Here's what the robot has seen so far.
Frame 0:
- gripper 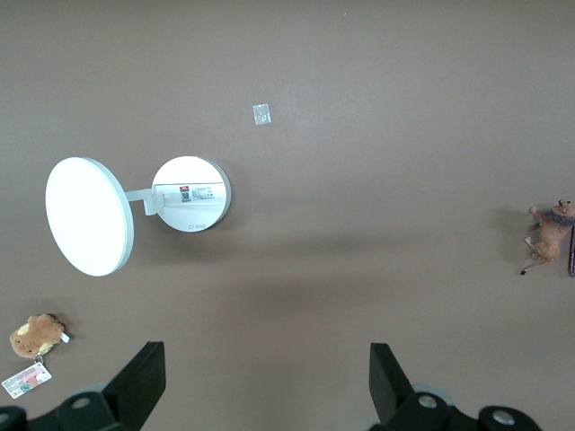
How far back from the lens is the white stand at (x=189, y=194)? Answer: 0.542 metres
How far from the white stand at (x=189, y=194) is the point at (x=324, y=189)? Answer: 0.213 metres
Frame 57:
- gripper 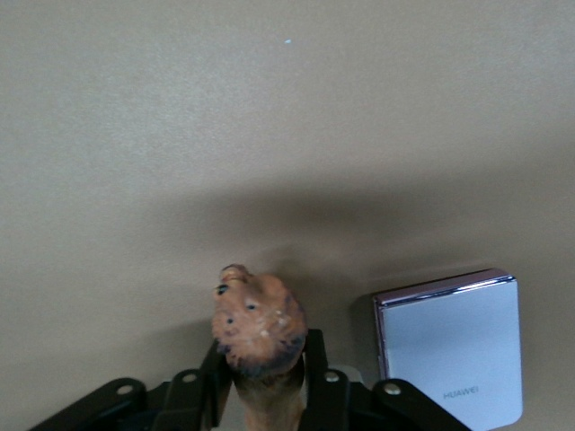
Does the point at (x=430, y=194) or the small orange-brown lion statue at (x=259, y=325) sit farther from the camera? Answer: the point at (x=430, y=194)
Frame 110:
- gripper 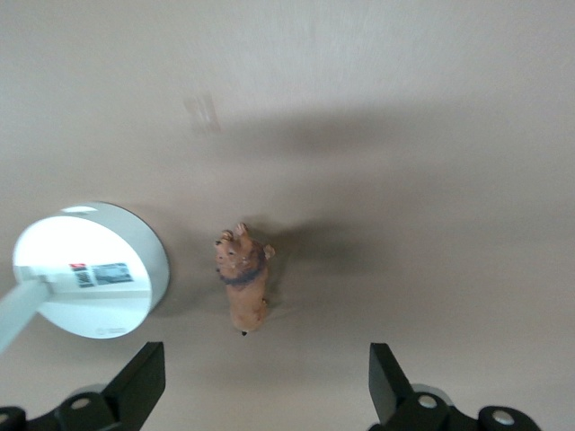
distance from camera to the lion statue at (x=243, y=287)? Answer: 0.244 metres
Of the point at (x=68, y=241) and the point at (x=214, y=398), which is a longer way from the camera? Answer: the point at (x=214, y=398)
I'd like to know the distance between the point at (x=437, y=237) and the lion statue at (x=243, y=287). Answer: 0.161 metres
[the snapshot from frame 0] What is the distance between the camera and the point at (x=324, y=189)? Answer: 0.557 metres
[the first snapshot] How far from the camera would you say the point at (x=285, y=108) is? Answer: 0.541 metres
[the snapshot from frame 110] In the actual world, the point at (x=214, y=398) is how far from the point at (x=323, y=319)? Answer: 0.157 metres
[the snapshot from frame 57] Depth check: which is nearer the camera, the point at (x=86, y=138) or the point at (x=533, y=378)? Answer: the point at (x=86, y=138)
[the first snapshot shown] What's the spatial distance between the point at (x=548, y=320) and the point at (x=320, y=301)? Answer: 0.380 metres
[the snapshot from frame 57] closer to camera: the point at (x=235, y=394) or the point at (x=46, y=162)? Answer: the point at (x=46, y=162)
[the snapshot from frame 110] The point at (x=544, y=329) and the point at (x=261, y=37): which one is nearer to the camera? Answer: the point at (x=261, y=37)
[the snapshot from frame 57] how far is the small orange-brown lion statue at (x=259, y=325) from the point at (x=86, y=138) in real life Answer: 0.118 metres
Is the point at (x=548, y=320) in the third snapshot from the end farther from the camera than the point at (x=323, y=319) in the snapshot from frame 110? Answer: yes
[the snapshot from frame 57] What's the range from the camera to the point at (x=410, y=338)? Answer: 0.176 metres
